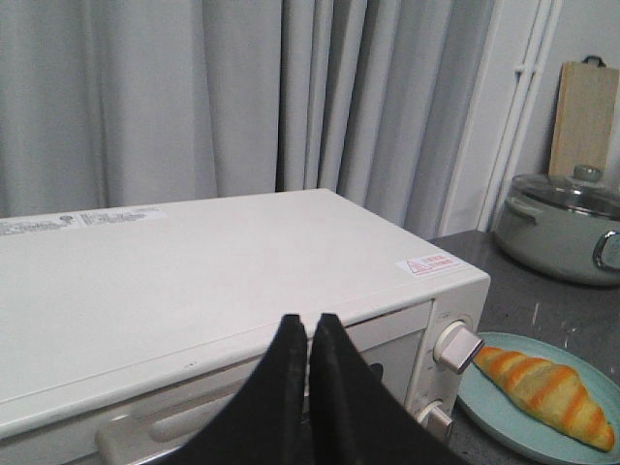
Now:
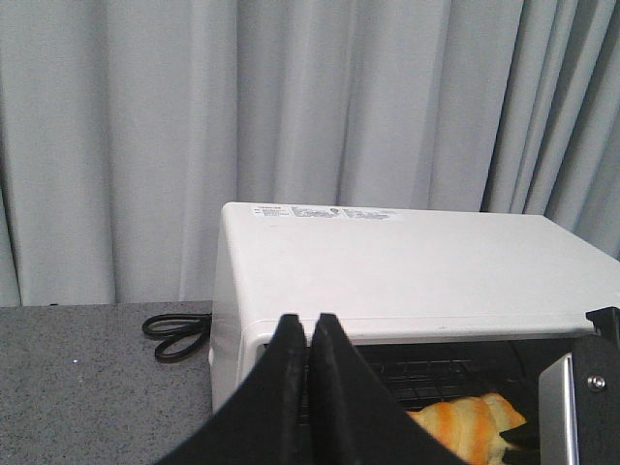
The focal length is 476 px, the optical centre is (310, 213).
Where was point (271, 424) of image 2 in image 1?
on the gripper
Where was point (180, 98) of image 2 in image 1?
out of view
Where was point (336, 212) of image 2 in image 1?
[69, 220]
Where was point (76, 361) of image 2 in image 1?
out of view
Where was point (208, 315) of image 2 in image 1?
out of view
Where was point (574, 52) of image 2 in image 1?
[342, 19]
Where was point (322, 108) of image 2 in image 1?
[54, 85]
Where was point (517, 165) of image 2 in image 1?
[304, 139]
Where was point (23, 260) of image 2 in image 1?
out of view
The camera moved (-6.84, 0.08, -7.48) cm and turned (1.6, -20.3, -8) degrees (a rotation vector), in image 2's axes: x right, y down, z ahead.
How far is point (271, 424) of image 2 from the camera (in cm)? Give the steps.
Match in image 1: it moves with the camera, so can't triangulate
Depth by eye ≈ 6.8 cm
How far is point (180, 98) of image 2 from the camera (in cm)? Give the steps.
Match in image 1: out of view, so can't triangulate
Depth by eye ≈ 55.4 cm
